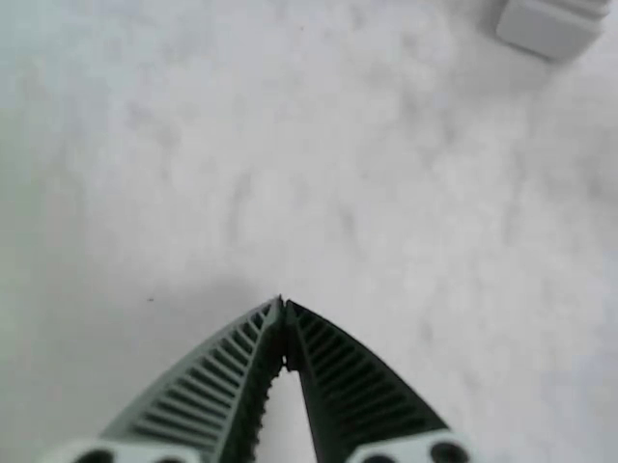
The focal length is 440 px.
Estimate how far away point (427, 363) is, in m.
0.13
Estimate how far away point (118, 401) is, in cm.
12.4
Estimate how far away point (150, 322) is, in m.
0.13
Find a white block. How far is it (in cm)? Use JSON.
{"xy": [549, 22], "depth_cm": 12.6}
